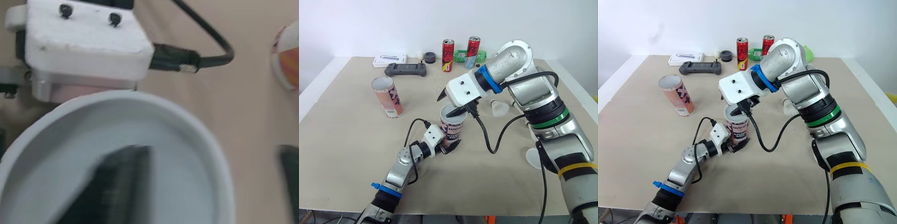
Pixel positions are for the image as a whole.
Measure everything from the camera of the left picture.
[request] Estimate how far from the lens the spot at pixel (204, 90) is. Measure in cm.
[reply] 29
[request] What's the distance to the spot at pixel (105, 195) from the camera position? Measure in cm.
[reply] 7
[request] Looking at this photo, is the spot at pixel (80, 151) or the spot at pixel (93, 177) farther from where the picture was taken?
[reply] spot at pixel (80, 151)
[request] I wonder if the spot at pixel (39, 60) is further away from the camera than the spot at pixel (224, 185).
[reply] Yep
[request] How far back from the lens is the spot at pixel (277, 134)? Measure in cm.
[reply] 32
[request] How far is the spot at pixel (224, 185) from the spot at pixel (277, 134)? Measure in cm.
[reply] 24
